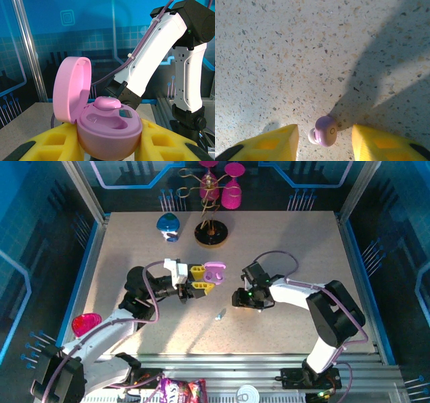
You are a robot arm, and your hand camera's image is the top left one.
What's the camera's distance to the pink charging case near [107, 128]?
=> 65 millimetres
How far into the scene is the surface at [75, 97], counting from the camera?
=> 89 millimetres
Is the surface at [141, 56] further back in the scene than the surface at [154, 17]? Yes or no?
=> no
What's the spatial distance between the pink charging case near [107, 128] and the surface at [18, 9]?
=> 872 millimetres
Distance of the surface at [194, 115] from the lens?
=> 388 millimetres
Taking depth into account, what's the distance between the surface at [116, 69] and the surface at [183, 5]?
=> 173 millimetres
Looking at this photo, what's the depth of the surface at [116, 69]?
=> 293 millimetres
